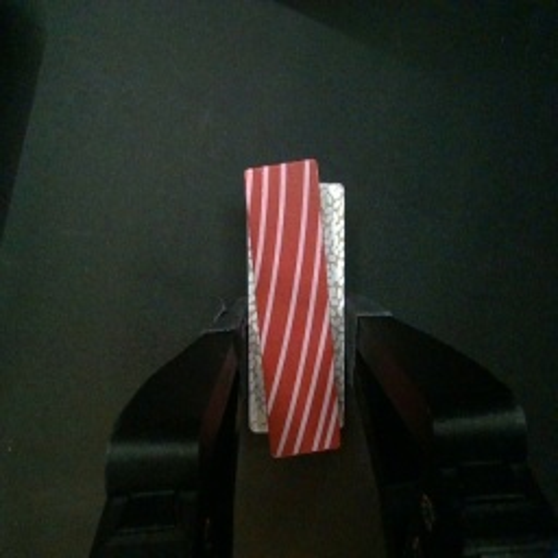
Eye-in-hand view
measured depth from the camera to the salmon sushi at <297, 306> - 113 mm
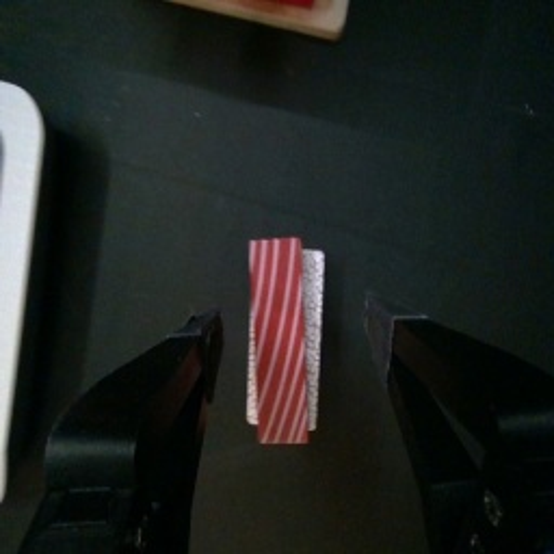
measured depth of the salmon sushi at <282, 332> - 163 mm
